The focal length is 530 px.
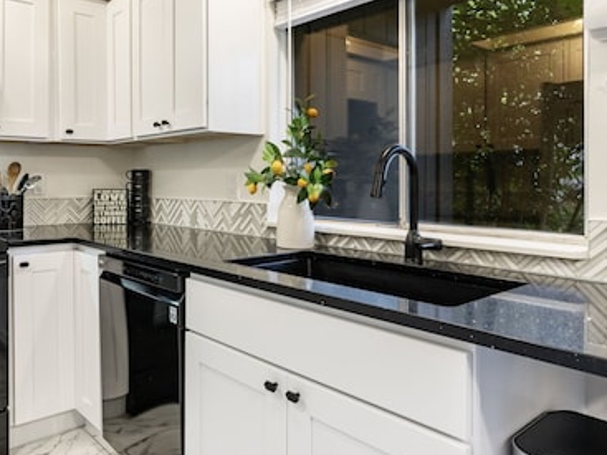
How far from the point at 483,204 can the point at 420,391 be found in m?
0.94

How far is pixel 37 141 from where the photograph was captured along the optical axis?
8.58 feet

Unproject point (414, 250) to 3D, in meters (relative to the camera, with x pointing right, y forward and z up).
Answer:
(0.35, 1.81, -0.07)

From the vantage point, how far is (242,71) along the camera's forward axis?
2362 millimetres

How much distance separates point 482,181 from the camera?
1907mm

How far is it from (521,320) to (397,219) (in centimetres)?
107

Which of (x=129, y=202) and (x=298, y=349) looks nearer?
(x=298, y=349)

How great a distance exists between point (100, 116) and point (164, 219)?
69cm

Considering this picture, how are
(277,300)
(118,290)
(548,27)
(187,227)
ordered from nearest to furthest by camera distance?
(277,300) < (548,27) < (118,290) < (187,227)

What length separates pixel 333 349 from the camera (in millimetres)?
1301

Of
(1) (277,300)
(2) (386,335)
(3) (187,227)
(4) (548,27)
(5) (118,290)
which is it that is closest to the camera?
(2) (386,335)

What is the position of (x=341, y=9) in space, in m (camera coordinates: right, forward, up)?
(0.15, 2.18, 0.91)

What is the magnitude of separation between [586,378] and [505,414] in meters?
0.48

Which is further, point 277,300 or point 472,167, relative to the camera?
point 472,167

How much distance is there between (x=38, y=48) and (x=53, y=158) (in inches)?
25.2

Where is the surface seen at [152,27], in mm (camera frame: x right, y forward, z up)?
(-735, 2461, 978)

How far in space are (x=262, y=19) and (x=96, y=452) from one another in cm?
210

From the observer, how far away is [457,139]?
1.96 m

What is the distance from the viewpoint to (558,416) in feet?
4.37

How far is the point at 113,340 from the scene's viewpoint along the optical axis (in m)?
2.09

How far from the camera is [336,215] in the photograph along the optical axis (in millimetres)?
2389

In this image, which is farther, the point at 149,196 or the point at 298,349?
the point at 149,196

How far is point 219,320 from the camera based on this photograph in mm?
1620
